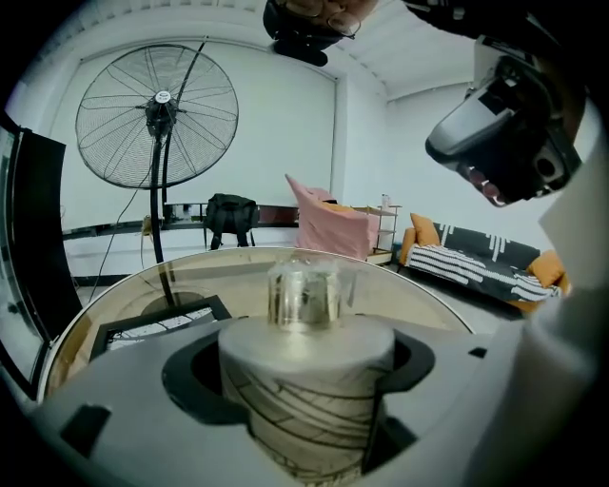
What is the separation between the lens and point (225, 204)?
101.5 cm

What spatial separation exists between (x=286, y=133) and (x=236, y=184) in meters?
0.77

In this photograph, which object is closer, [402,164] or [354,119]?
[354,119]

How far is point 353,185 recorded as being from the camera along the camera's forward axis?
64.62 inches

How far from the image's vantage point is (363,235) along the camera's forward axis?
0.85m

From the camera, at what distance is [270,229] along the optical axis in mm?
1423

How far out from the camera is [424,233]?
4.125ft

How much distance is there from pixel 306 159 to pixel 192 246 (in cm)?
143.2

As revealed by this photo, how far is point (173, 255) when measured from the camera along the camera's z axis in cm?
87.3

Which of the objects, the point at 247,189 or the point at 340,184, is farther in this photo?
the point at 340,184

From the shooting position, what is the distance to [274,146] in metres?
1.29

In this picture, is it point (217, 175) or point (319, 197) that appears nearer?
point (217, 175)

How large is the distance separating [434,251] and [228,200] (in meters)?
1.88

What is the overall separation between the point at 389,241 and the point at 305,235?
1.47 meters

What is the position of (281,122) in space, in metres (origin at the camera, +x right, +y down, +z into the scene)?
(-0.242, -1.274, 1.250)

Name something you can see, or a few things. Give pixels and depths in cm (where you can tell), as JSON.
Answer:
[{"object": "large floor fan", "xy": [157, 118]}, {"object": "pink-covered chair", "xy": [327, 228], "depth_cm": 93.9}, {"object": "clear knob", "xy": [303, 295]}]

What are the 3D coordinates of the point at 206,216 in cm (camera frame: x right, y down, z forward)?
(-77.5, -20.6, 101.0)

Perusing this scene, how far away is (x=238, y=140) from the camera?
110.8 centimetres
